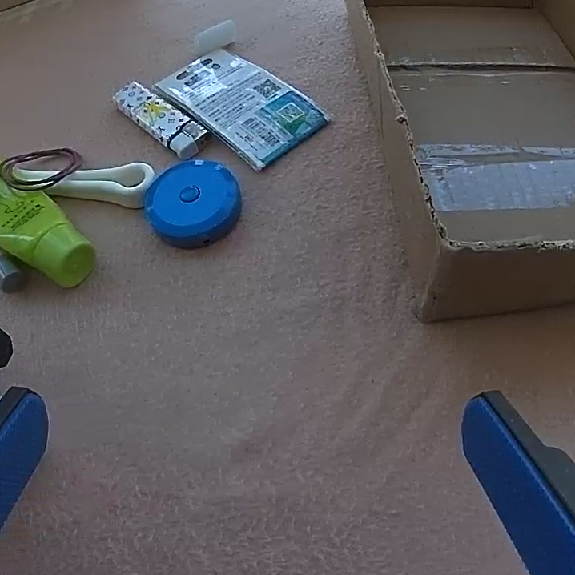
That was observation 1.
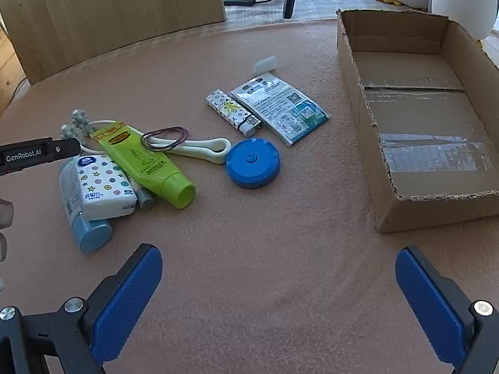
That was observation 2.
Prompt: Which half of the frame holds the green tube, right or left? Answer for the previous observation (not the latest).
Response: left

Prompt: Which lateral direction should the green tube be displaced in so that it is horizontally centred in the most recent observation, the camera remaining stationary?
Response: right

